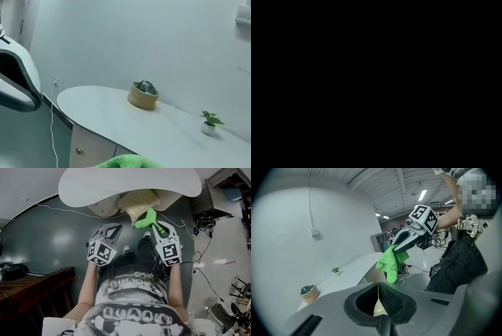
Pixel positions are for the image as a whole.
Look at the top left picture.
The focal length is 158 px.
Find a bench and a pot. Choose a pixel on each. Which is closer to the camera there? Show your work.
Bench: pixel (211, 163), depth ~ 44.2 cm
Pot: pixel (143, 95), depth ~ 73.8 cm
Compare the depths: 44.2 < 73.8
Answer: bench
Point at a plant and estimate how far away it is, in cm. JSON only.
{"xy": [211, 122], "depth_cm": 64.0}
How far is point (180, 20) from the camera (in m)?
0.881
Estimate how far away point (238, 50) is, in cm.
68.9
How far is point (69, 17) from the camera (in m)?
1.713
